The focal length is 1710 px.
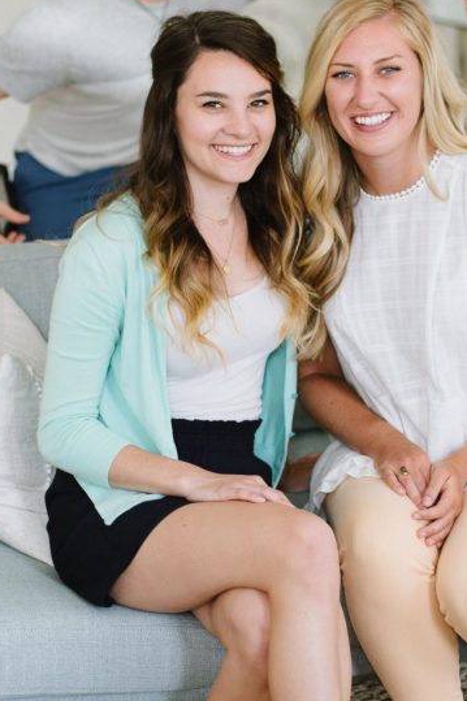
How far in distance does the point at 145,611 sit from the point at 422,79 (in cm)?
82

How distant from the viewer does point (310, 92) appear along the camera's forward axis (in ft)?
7.75

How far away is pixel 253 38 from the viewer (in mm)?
2222

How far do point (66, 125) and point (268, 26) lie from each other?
9.33ft

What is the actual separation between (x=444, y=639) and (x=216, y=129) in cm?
72

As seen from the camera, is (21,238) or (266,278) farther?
(21,238)

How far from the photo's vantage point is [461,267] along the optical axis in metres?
2.36

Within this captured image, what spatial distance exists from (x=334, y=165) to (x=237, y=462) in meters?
0.45

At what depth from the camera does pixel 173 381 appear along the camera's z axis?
228 centimetres

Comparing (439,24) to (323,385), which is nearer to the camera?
(323,385)

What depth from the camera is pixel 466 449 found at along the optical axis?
2.32 meters

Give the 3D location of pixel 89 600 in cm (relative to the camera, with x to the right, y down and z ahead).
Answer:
(-18, 32, 218)

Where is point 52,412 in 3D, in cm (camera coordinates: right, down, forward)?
(-23, 8, 221)

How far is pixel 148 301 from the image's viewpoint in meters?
2.20

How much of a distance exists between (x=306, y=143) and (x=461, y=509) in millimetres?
578

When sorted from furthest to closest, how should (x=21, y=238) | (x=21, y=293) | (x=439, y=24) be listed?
1. (x=439, y=24)
2. (x=21, y=238)
3. (x=21, y=293)

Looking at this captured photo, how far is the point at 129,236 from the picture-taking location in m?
2.22

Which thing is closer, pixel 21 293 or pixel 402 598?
pixel 402 598

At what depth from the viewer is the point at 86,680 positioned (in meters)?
2.17

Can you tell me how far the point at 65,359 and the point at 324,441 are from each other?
648mm

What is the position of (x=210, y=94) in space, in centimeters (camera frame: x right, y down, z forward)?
(-3, -33, 220)

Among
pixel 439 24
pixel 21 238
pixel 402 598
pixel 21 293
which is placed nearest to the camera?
pixel 402 598

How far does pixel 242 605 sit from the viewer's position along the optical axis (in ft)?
6.78
